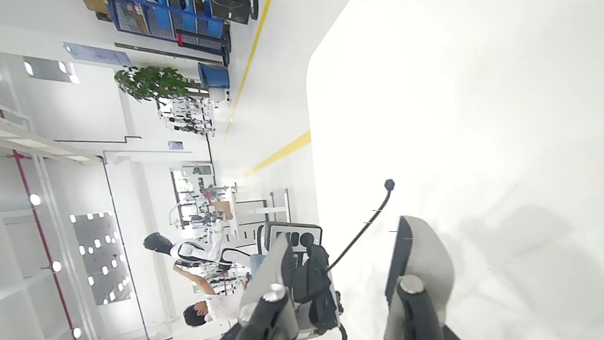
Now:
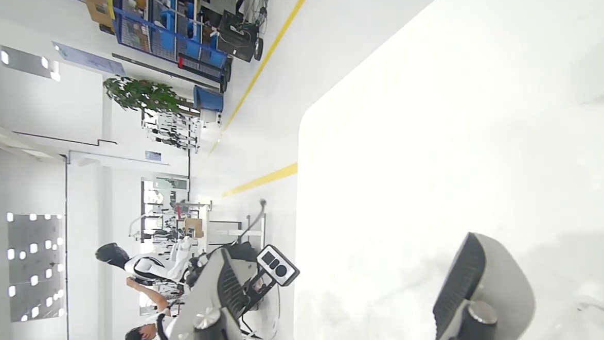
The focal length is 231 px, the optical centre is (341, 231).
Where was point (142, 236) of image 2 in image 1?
[182, 223]
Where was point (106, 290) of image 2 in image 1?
[162, 274]
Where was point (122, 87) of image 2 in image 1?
[132, 78]
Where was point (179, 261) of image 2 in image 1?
[215, 243]
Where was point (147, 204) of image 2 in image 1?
[180, 193]
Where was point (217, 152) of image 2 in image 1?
[232, 132]
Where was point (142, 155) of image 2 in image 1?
[165, 146]
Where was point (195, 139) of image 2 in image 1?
[209, 122]
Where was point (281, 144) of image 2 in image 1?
[292, 112]
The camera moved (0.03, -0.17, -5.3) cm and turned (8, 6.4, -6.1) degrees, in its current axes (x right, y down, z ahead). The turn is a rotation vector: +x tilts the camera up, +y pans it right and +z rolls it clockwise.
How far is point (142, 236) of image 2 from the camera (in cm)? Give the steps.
Match in image 1: (182, 223)
Lens distortion: small
Corrected for the turn = (182, 223) rotated by (-8, -6.4, 6.1) degrees = (141, 236)
Parallax in x = 141 − 142 = -1 px, too small to triangulate
Estimated depth ≈ 503.8 cm
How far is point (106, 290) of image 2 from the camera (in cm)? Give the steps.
Match in image 1: (162, 274)
Lens distortion: small
Corrected for the turn = (162, 274) rotated by (-8, -6.4, 6.1) degrees = (103, 291)
Parallax in x = 103 − 106 = -3 px, too small to triangulate
Estimated depth ≈ 483.7 cm
